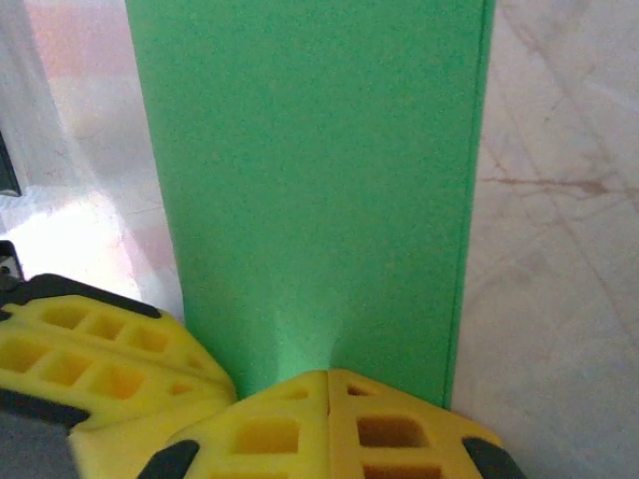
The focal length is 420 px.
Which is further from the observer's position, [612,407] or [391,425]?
[391,425]

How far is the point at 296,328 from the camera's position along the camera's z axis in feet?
0.325

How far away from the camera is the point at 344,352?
0.288ft

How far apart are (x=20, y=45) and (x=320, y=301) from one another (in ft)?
0.726

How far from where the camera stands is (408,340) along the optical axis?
74mm

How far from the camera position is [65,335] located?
0.110 m

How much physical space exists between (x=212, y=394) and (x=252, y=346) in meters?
0.016

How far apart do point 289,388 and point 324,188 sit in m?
0.039

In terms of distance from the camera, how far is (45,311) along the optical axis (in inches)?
4.57

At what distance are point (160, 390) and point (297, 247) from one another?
5.3 centimetres

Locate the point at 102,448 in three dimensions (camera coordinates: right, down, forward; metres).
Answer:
(-0.047, 0.045, 0.091)

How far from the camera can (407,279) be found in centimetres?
7.0

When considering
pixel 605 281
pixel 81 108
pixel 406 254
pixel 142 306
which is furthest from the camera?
pixel 81 108

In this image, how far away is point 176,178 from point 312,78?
65 millimetres

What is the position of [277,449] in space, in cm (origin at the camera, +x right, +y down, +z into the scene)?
(-0.7, 3.7, 7.4)

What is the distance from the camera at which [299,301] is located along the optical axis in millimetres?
95

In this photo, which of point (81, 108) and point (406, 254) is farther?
point (81, 108)

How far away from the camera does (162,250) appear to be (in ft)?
0.487

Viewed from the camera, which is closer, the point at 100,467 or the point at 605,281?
the point at 605,281

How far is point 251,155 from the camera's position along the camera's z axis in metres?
0.092

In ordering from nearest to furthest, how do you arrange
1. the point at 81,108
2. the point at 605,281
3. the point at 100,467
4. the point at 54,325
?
the point at 605,281 → the point at 100,467 → the point at 54,325 → the point at 81,108

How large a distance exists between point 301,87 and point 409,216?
0.100 ft

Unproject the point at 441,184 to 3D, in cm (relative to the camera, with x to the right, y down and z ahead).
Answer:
(1.7, -0.8, 6.0)
